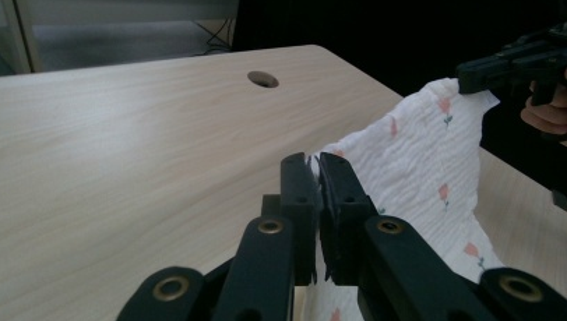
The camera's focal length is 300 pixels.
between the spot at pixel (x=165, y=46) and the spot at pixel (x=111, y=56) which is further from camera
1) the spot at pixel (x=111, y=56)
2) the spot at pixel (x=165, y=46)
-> 2
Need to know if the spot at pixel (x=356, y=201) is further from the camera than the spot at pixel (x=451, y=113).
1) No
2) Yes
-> 1
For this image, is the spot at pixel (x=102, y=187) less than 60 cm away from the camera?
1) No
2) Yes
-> 2
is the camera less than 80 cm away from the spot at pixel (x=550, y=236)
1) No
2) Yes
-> 2
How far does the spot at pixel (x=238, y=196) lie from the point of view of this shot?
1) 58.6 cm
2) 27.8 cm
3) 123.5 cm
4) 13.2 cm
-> 2
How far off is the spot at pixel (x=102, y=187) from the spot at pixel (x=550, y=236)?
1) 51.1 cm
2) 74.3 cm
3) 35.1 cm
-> 1
